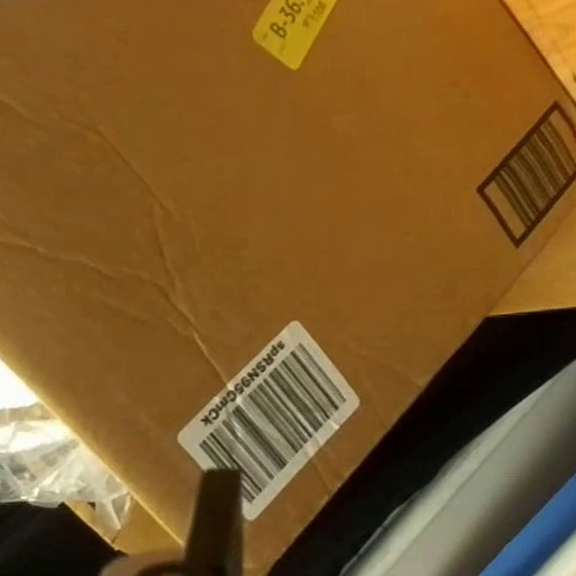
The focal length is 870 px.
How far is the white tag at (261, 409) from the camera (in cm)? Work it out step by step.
Real size: about 5.1 cm
Endpoints: (233, 380), (310, 460)
Apparent size = sqrt((310 - 233)^2 + (460 - 380)^2) = 111 px
Depth = focal length * real size / apparent size = 870 * 5.1 / 111 = 40.0 cm
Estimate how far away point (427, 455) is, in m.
0.87
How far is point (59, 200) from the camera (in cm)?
34.4
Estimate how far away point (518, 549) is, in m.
1.19
